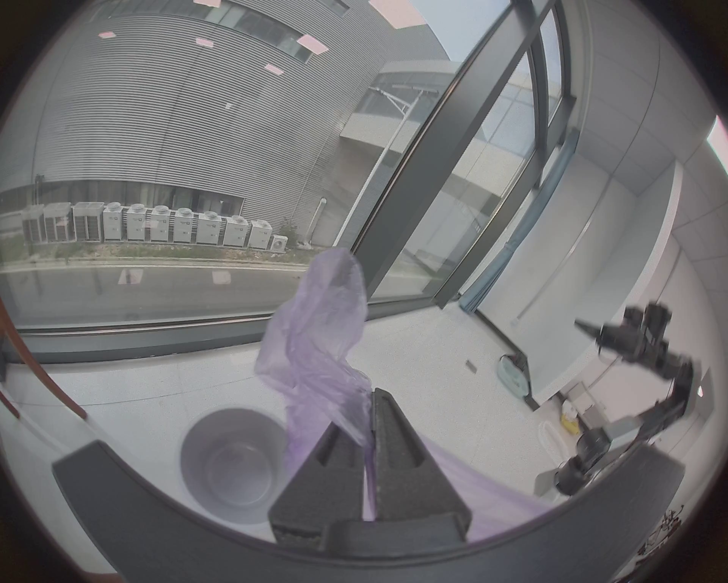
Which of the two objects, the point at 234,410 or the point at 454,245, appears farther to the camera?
the point at 454,245

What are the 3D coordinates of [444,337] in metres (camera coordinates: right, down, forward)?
(0.660, 0.374, 1.532)

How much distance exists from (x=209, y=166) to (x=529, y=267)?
307.9 cm

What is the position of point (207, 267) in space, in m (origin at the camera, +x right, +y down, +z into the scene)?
(-0.437, -0.069, 0.461)

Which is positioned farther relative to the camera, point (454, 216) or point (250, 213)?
point (454, 216)

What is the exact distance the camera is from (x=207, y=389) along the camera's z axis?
455 millimetres

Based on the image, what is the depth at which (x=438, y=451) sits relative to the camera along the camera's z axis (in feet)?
2.119

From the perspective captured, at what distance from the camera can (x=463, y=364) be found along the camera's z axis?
4.351 ft

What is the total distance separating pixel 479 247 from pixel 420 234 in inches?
42.42

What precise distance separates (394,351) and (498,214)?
61.61 inches

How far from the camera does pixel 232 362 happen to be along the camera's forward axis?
1.872 ft

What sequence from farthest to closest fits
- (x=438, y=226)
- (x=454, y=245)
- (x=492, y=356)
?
(x=492, y=356) → (x=454, y=245) → (x=438, y=226)

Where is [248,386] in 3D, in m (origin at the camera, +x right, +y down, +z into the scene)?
(-0.369, 0.304, 0.540)

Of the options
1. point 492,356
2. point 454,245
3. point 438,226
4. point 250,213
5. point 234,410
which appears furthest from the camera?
point 492,356

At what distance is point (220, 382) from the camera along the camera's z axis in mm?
497

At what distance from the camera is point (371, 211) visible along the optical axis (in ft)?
2.358

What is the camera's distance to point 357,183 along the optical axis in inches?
23.66

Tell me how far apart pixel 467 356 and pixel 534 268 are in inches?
67.09

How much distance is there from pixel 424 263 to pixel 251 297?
1052 mm

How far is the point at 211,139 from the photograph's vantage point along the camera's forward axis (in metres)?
0.282

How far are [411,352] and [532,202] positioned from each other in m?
2.247

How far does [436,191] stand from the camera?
2.003 feet

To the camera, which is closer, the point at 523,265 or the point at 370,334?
the point at 370,334
